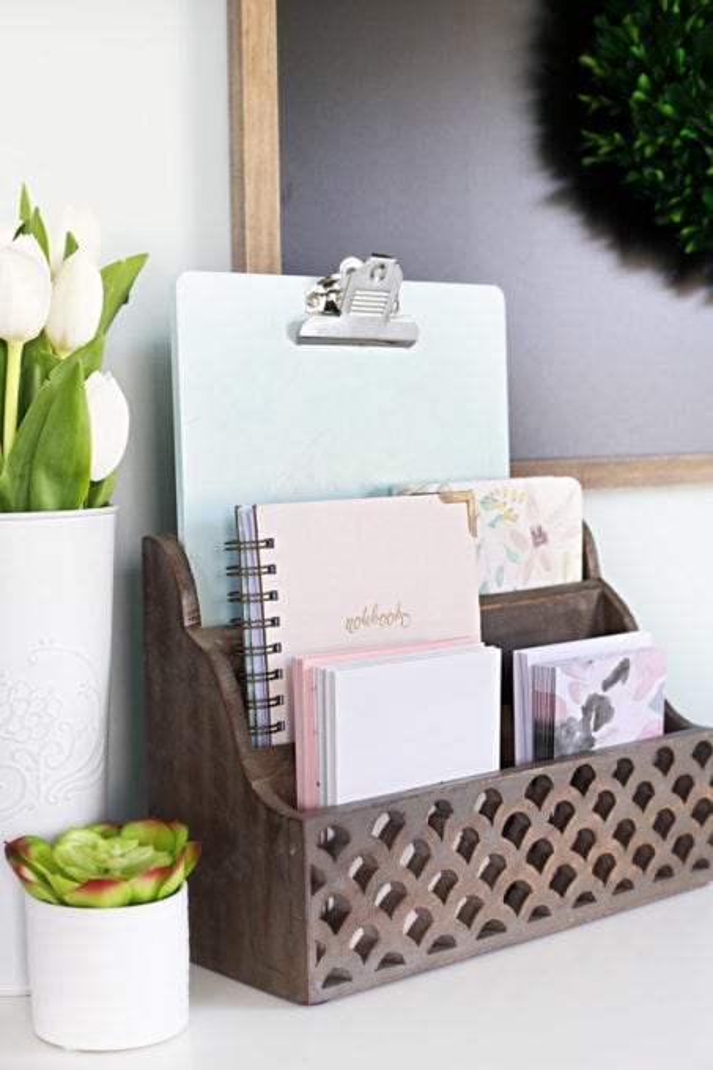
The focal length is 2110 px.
The depth of the mint green clipboard located at column 323, row 405 is 1.4 metres.
From the lens, the stack of white note cards located at column 394, row 719 is about 1.3 metres away.
The camera's distance to the floral folder located at column 523, row 529 comes out to 1.5 metres.
The estimated depth of the metal clipboard clip located at column 359, row 307 from the camera is 1.4 metres.
